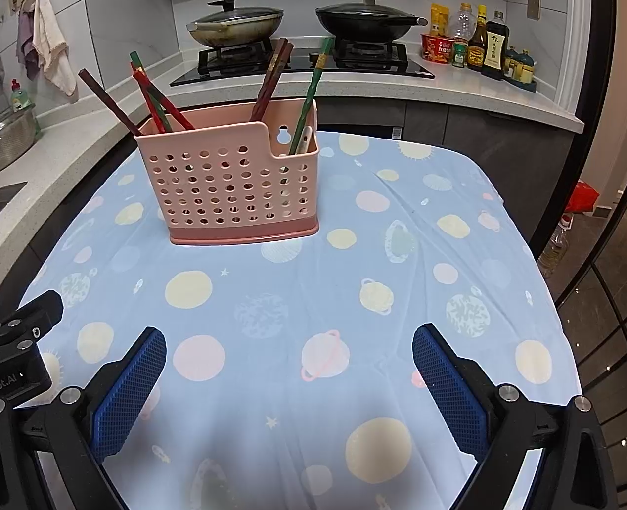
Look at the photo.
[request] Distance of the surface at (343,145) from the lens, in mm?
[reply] Looks like 495 mm.
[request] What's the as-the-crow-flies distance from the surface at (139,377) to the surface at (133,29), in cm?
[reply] Close to 110.9 cm.
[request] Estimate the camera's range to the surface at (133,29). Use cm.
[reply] Roughly 67.0 cm.
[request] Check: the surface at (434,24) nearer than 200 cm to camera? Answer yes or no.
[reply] yes
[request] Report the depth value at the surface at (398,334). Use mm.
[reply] Looks like 268 mm.
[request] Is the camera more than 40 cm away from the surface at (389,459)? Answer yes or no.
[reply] no
